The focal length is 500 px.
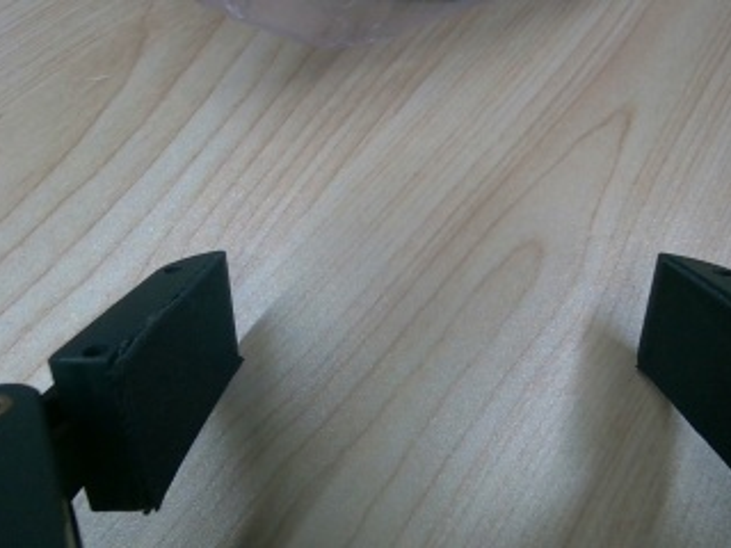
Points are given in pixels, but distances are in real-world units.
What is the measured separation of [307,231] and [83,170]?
60 mm

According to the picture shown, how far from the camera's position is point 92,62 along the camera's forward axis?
0.468 feet

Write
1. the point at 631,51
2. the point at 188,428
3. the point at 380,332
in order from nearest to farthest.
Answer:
the point at 188,428 < the point at 380,332 < the point at 631,51

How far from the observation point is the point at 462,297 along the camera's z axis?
0.346 feet

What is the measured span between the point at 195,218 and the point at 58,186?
0.036 metres

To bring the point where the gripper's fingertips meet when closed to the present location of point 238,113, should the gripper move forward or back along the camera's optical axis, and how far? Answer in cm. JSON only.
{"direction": "forward", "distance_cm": 2.1}

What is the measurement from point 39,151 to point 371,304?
9.4cm

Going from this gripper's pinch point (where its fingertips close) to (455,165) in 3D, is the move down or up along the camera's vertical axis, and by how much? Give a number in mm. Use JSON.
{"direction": "up", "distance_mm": 29}

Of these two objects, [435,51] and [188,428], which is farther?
[435,51]

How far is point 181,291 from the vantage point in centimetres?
7.6

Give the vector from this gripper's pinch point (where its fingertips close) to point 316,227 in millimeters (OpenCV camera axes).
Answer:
(-28, -13, 5)

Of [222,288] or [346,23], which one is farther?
[346,23]

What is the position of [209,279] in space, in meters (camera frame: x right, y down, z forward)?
(-0.026, 0.001, 0.083)

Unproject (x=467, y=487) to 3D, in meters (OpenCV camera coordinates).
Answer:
(0.019, 0.039, 0.089)

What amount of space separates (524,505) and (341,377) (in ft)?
0.136

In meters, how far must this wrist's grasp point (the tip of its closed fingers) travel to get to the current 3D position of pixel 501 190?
0.027

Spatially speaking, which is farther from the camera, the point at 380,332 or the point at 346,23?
the point at 346,23

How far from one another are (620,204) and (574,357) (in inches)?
1.59

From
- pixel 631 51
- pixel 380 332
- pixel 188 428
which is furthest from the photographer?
pixel 631 51

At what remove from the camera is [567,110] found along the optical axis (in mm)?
126

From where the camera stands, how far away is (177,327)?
0.240ft

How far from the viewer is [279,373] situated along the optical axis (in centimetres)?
10.1

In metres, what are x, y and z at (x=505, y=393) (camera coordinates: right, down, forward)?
(0.028, 0.024, 0.096)

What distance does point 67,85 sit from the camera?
0.139m

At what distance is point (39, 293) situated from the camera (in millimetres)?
112

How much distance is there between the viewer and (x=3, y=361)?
0.106 metres
